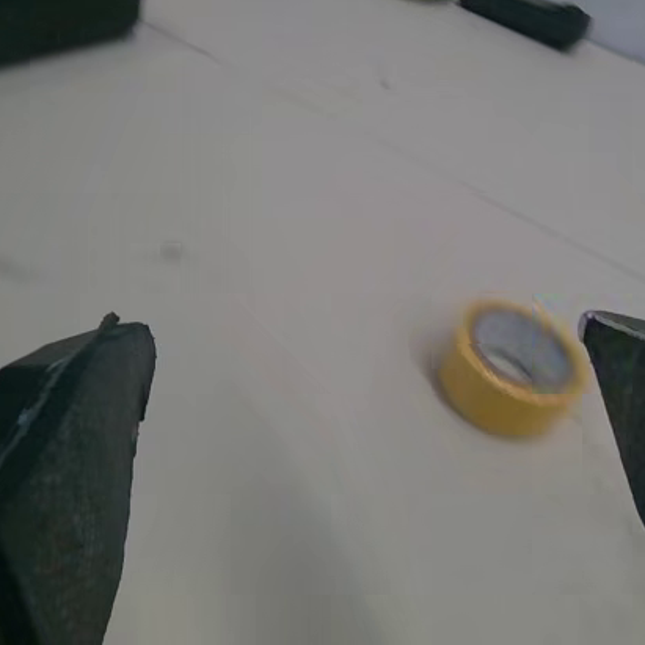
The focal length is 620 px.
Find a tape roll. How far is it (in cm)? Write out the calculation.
Pixel: (513, 377)
Opposite edges: (456, 329), (562, 413)
Apparent size = √((562 − 456)² + (413 − 329)²) = 135 px
True size ≈ 4.0 cm
Depth = focal length × true size / apparent size = 620 × 4.0 / 135 = 18.4 cm
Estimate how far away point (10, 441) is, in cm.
6.0
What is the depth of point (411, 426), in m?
0.179
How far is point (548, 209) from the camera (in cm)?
30.8
